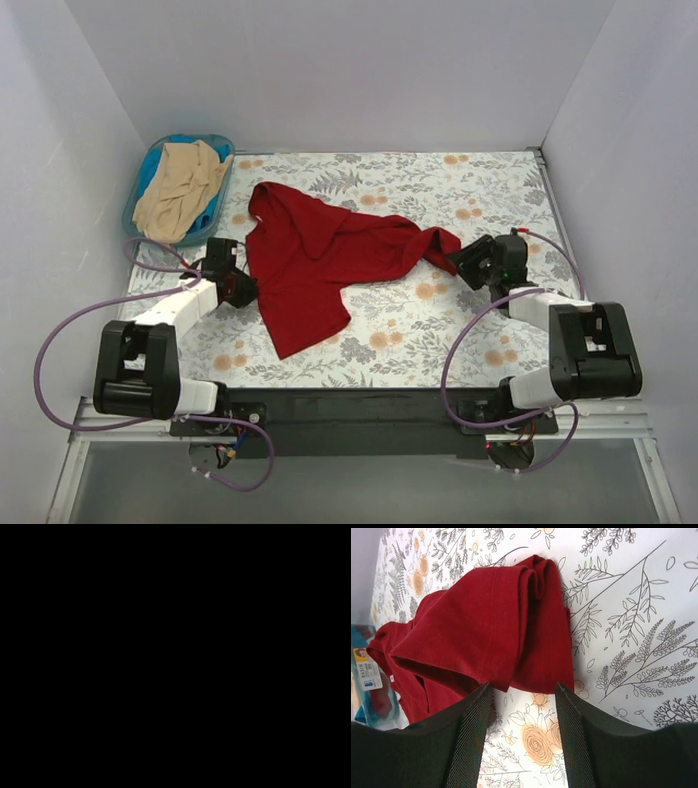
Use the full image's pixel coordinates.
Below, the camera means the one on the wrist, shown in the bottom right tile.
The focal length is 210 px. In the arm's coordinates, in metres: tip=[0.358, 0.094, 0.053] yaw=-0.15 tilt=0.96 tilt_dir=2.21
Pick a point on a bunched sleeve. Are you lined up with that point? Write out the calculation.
Bunched sleeve: at (514, 631)
Spot straight below the gripper: (537, 682)
Error right in the picture ≈ -0.011 m
Error up in the picture ≈ 0.038 m
Picture right, in the arm's axes = (cos(yaw), sin(yaw)) = (cos(-0.15), sin(-0.15)) = (0.989, -0.149)
Picture up, in the arm's axes = (-sin(yaw), cos(yaw)) = (0.149, 0.989)
Move = error right × picture right + error up × picture up = -0.011 × (0.989, -0.149) + 0.038 × (0.149, 0.989) = (-0.005, 0.039) m
Target = tip + move = (0.358, 0.094) + (-0.005, 0.039) = (0.353, 0.133) m
Distance to move = √((-0.005)² + 0.039²) = 0.039 m
Lined up (within 0.02 m)? 0.039 ≥ 0.02, so no
